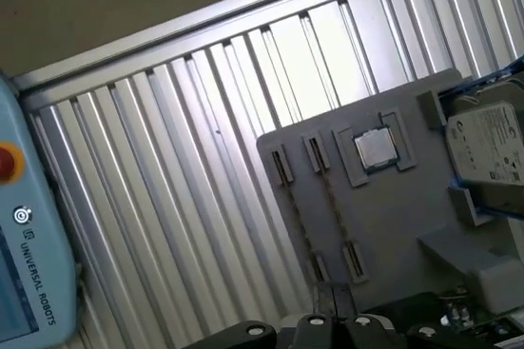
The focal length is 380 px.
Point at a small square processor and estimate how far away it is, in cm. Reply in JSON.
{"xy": [377, 146], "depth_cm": 34.9}
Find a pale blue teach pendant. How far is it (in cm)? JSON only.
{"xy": [28, 249], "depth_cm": 33.5}
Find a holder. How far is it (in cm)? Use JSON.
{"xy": [398, 221], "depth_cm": 36.4}
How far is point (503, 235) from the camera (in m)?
0.367
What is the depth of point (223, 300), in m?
0.375
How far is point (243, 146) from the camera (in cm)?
36.6
